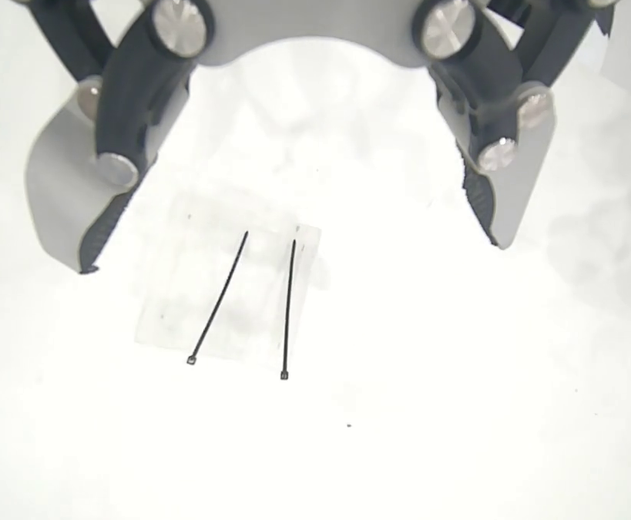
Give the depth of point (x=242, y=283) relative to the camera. 24.0 cm.
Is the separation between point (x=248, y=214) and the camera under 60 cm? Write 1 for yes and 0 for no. 1
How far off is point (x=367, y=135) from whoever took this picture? 26.7 cm.
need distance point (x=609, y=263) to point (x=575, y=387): 11.2 cm.
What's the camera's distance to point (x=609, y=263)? 31.0 cm.
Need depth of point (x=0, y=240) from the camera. 20.6 cm.
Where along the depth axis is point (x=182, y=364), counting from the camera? 22.9 cm.
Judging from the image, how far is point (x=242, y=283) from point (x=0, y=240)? 15.0 cm.
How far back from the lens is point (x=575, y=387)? 29.5 cm.
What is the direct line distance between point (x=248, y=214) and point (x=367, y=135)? 11.0 cm.
